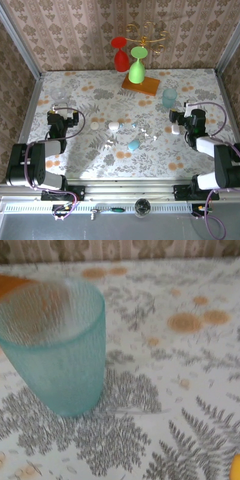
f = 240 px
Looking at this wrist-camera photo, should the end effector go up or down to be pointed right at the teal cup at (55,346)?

up

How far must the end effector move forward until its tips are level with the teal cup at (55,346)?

roughly 6cm

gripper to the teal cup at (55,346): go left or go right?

left

